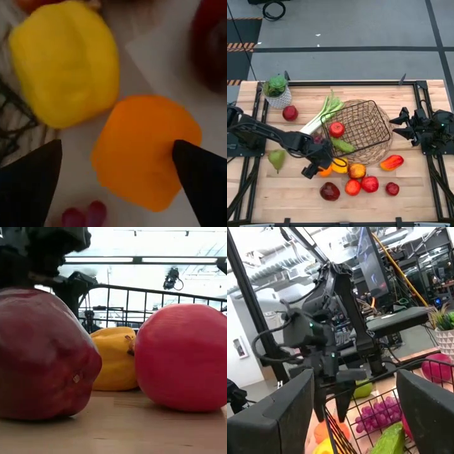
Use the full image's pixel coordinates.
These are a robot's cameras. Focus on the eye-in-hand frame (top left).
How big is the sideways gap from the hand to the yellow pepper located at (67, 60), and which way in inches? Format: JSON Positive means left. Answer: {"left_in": 1.2}
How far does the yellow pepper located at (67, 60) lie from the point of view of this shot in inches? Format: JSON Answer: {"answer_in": 4.7}
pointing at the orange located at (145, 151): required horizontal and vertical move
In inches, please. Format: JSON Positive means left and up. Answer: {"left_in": -0.5, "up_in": -0.1}
